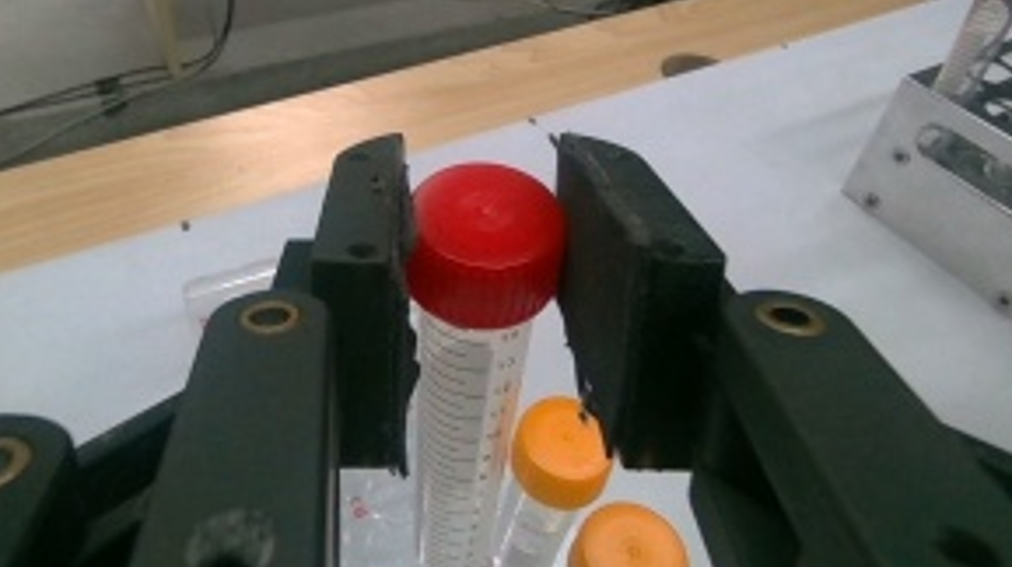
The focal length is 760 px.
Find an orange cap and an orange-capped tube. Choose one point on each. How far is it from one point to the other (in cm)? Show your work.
Orange cap: at (628, 558), depth: about 14.0 cm
Orange-capped tube: at (558, 460), depth: about 15.4 cm
Difference across the image: about 1.7 cm
Depth difference = 15.4 - 14.0 = 1.4 cm
Distance = sqrt(difference across the image^2 + depth difference^2) = sqrt(1.7^2 + 1.4^2) = 2.2 cm
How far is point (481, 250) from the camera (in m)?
0.098
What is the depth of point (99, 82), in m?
1.626
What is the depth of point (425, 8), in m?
1.892
